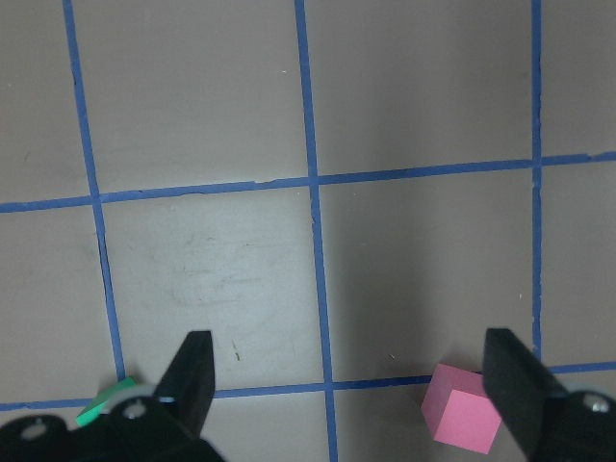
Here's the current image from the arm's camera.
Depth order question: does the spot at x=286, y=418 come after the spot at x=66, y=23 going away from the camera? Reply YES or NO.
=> YES
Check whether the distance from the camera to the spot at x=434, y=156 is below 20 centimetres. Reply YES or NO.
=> NO
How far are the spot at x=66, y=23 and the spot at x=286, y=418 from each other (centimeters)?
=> I get 48.4 centimetres.
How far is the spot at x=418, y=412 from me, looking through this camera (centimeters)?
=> 51.9 centimetres.
